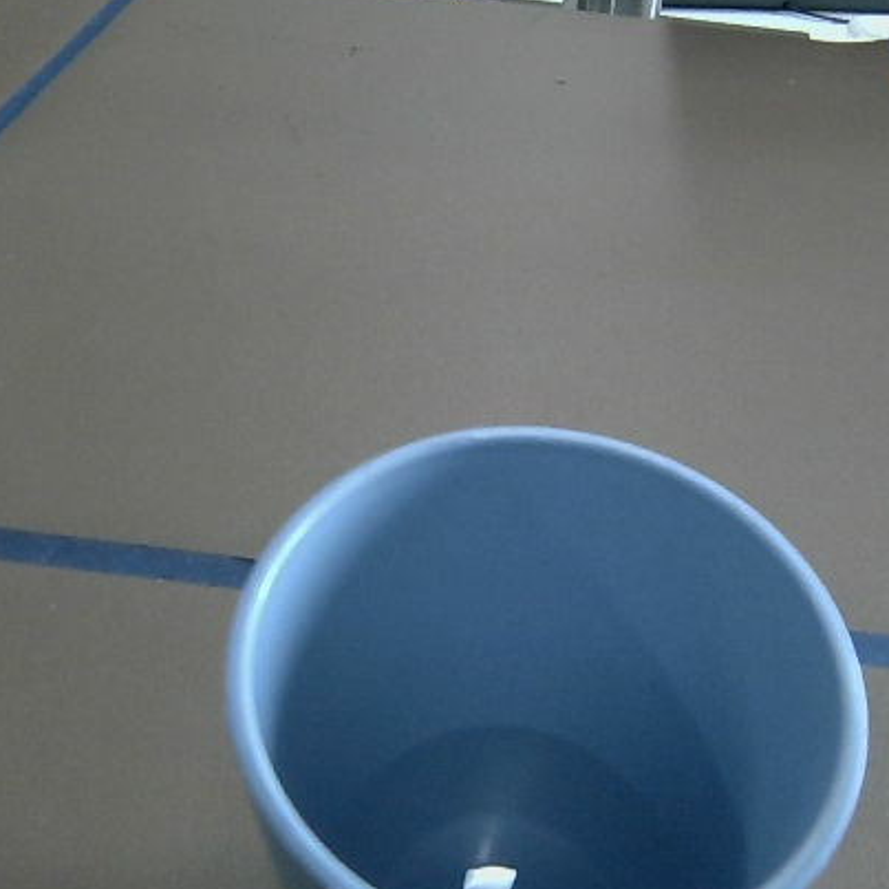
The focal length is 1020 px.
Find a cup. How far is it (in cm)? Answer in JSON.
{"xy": [550, 695], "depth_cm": 18.8}
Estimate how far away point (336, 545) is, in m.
0.15
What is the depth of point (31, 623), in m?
0.25
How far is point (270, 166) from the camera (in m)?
0.41
